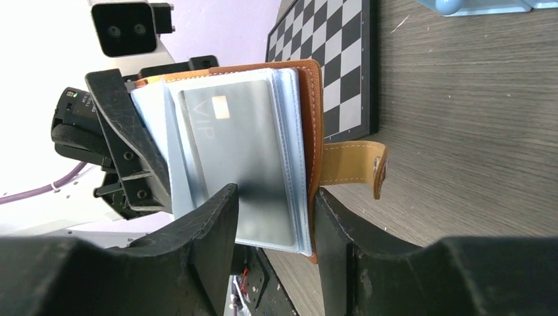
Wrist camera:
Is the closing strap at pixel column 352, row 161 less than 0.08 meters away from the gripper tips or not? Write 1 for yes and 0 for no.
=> 1
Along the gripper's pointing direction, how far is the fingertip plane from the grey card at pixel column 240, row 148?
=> about 0.008 meters
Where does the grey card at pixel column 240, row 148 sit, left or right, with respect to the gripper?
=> left
